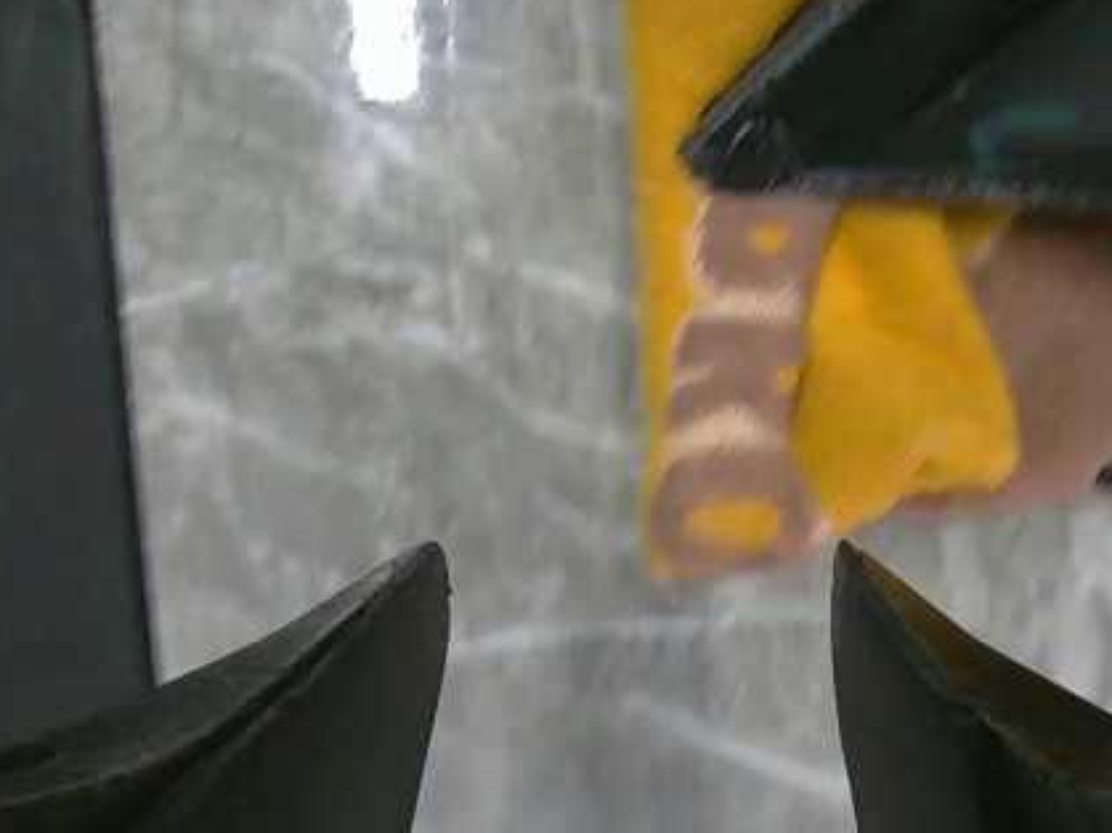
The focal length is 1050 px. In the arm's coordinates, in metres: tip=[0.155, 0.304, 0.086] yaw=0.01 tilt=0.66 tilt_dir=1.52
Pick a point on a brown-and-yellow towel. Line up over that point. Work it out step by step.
Brown-and-yellow towel: at (858, 359)
Spot straight below the gripper: (634, 495)
Error right in the image ≈ 0.041 m
Error up in the image ≈ 0.025 m
Image right, in the arm's axes = (cos(yaw), sin(yaw)) = (cos(0.01), sin(0.01)) = (1.000, 0.010)
Image up, in the arm's axes = (-sin(yaw), cos(yaw)) = (-0.010, 1.000)
Move = error right × image right + error up × image up = 0.041 × (1.000, 0.010) + 0.025 × (-0.010, 1.000) = (0.041, 0.025) m
New position = tip + move = (0.155, 0.304) + (0.041, 0.025) = (0.196, 0.329) m
Distance to move = √(0.041² + 0.025²) = 0.048 m
Lined up to begin with (within 0.02 m)? 0.048 ≥ 0.02, so no
